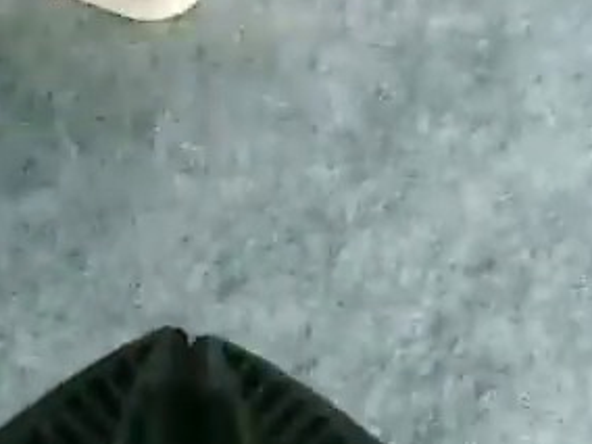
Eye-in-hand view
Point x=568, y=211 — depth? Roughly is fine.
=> 254mm
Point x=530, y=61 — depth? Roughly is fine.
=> 259mm
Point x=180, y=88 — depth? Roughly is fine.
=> 263mm
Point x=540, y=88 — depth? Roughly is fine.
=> 258mm
